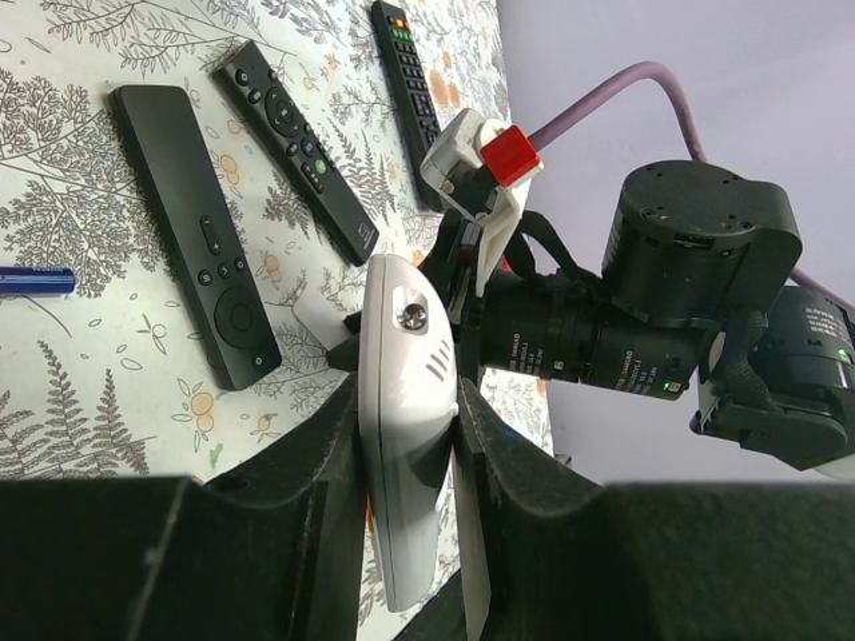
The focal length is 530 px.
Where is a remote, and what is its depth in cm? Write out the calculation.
Pixel: (158, 127)
Edge pixels: (143, 86), (252, 383)
Apparent size = √((252 − 143)² + (383 − 86)²) = 316 px
Physical size ≈ 14.9 cm
Distance from the camera = focal length × physical size / apparent size = 530 × 14.9 / 316 = 25.0 cm
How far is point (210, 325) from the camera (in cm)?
25.4
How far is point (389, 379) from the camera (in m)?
0.111
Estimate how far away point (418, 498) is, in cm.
12.8
